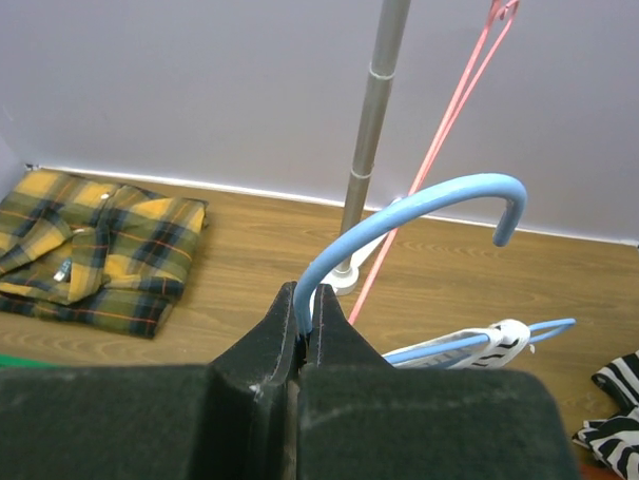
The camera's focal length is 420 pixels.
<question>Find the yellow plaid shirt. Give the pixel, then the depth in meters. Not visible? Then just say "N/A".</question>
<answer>(92, 242), 0.634 metres</answer>
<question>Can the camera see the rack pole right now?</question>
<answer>yes</answer>
